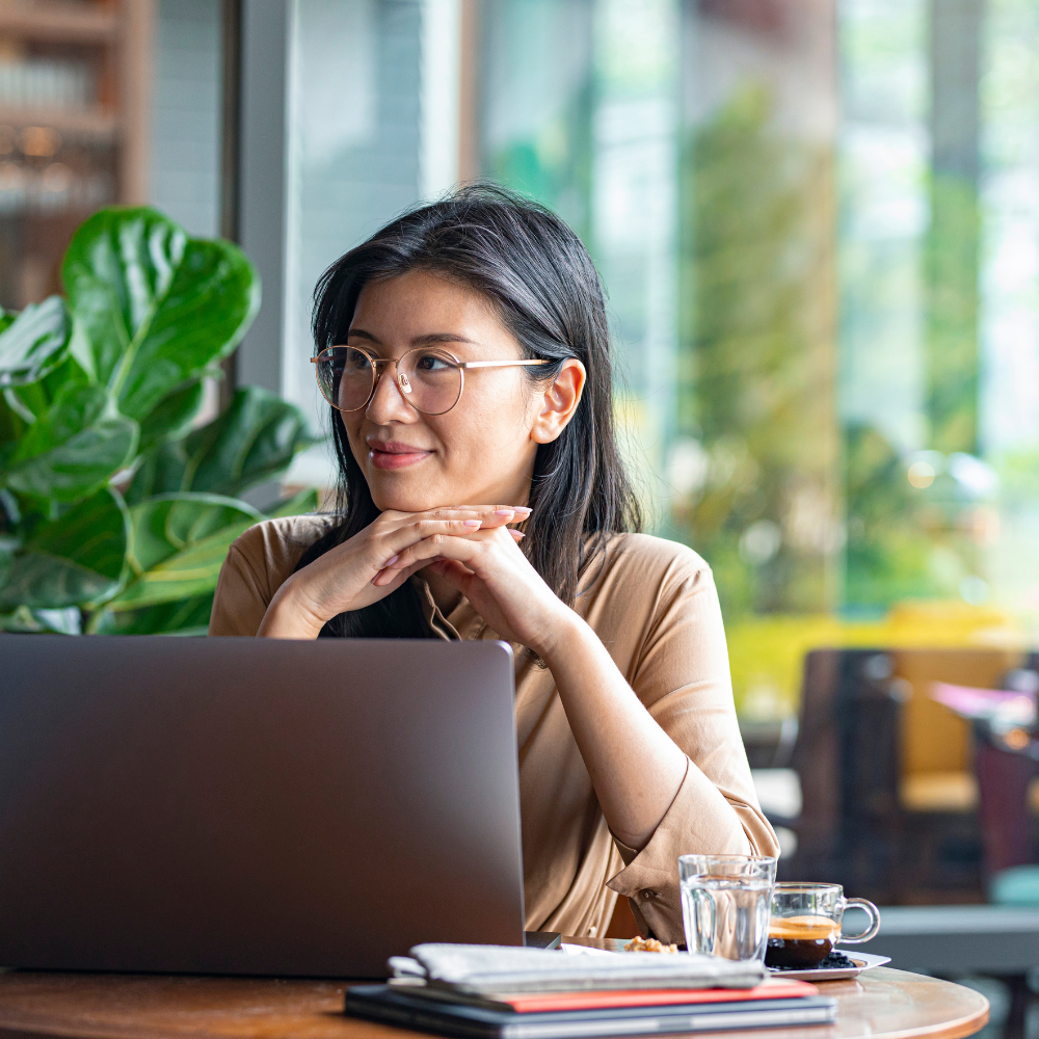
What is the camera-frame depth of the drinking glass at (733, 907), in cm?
184.5
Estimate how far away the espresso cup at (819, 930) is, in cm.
192.8
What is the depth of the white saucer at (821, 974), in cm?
190.1
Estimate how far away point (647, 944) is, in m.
1.91
